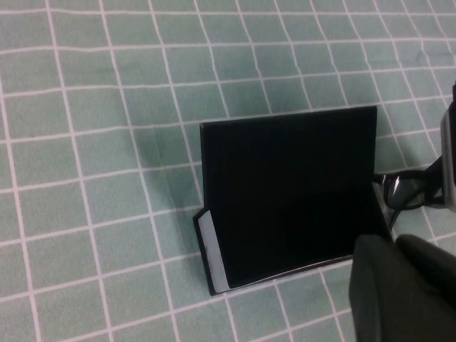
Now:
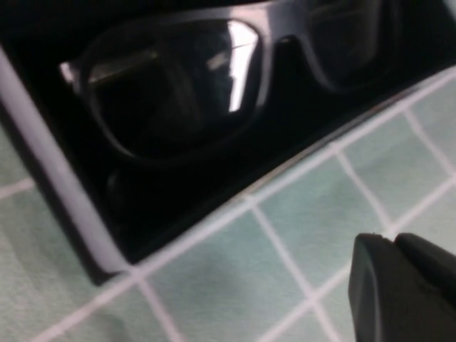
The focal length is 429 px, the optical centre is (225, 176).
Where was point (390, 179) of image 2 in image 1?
[342, 291]
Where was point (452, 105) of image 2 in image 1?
hidden
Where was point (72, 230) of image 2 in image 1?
[208, 273]
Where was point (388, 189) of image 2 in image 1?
[340, 296]
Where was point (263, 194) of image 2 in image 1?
[281, 281]
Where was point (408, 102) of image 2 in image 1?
hidden
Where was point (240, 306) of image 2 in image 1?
[259, 322]
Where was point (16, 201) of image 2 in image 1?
[194, 258]
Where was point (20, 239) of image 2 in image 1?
[192, 271]
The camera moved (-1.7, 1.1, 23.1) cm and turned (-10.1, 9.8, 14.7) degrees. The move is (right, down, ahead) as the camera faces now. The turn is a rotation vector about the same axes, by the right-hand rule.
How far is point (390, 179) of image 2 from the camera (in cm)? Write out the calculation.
Match in image 1: (342, 291)
Lens distortion: small
With the camera's turn undone = (342, 291) rotated by (10.1, -9.8, -14.7) degrees = (279, 189)
Disparity in x = 279 - 390 = -111 px
Pixels from centre = 279 - 225 = 54 px
Depth = (focal length × move right - pixels from centre × move ahead) / disparity = (429 × (-1.7) - 54 × 23.1) / (-111) = (-729.3 - 1247.4) / (-111) = -1976.7 / (-111) = 17.8 cm
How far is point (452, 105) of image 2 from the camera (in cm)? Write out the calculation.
Match in image 1: hidden, so can't triangulate
Depth by eye ≈ 20.6 cm
